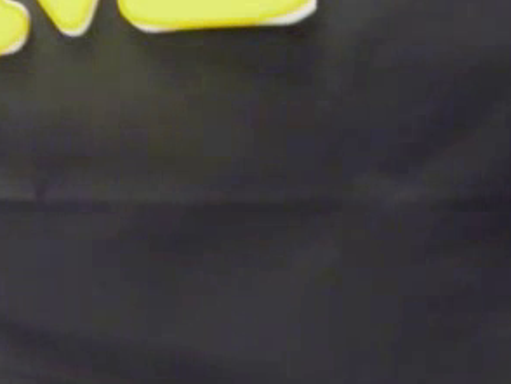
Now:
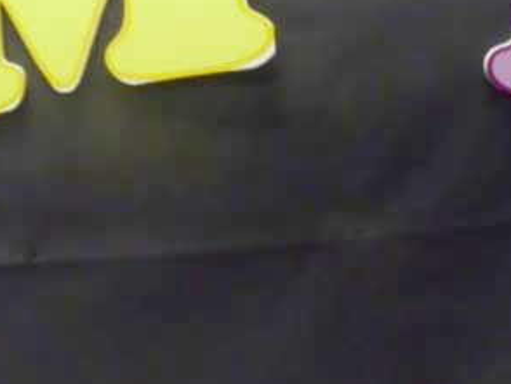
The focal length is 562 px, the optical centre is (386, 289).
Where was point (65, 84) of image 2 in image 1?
[72, 26]
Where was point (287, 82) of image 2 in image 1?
[327, 37]
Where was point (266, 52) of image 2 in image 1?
[305, 6]
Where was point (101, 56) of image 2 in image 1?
out of view
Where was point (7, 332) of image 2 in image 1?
[18, 267]
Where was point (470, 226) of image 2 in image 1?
[508, 199]
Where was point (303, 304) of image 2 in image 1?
[324, 260]
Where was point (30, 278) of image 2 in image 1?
[40, 218]
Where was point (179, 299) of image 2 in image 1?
[196, 247]
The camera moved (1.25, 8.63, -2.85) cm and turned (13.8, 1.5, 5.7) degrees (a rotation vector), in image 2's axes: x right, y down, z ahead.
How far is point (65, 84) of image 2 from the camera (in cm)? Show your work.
In image 1: (72, 26)
Lens distortion: too large to triangulate
Estimated depth ≈ 41.6 cm
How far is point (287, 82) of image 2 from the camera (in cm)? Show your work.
In image 1: (327, 37)
Lens distortion: too large to triangulate
Estimated depth ≈ 44.5 cm
